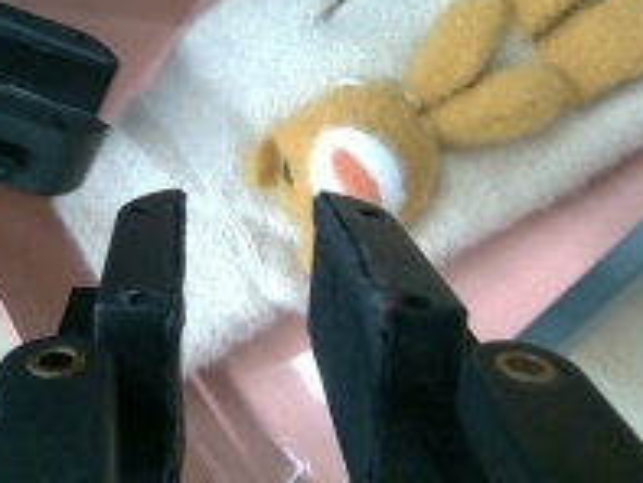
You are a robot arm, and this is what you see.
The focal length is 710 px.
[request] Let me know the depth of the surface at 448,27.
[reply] 17.7 centimetres
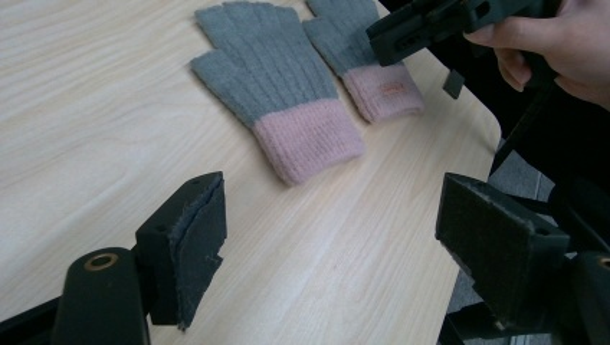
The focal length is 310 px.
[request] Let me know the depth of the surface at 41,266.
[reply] 14.6 centimetres
